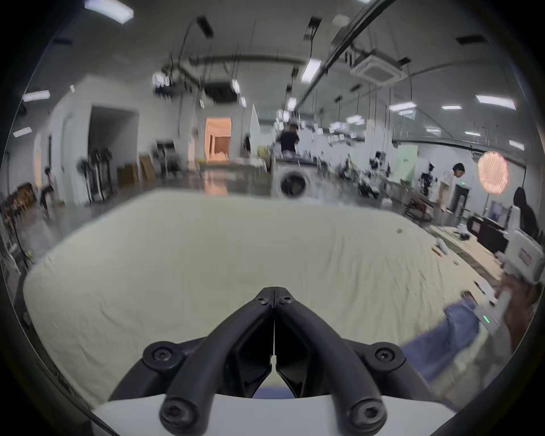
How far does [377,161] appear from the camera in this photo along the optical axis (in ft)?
13.68

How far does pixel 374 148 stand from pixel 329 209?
7.03 metres

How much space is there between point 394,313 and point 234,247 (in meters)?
0.50

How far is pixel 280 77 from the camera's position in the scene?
19.280ft

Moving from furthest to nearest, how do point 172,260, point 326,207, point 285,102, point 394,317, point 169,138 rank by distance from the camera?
point 285,102 > point 169,138 > point 326,207 > point 172,260 > point 394,317

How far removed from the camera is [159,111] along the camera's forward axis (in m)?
4.02

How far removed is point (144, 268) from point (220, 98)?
22.695 ft

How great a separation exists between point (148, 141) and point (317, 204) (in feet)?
19.45

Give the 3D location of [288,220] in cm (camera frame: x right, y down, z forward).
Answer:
(7.2, 0.8, 75.4)

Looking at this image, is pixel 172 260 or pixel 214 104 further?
pixel 214 104

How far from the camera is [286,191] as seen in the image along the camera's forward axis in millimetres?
2256

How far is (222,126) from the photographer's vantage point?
6.02 m

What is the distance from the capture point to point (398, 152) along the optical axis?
4.42 metres

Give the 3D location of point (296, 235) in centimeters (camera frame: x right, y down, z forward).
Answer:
(9.1, 6.6, 61.6)

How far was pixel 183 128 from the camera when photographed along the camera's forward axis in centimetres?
517.8

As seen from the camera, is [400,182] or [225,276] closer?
[225,276]

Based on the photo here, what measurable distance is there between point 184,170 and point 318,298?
22.986 ft

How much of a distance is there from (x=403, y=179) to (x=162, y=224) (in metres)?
6.23

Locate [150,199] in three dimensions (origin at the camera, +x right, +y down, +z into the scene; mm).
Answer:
(-771, -117, 822)

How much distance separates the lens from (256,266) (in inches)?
16.71

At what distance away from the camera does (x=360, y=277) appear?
40.7 centimetres

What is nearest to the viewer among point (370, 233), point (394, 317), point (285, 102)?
point (394, 317)
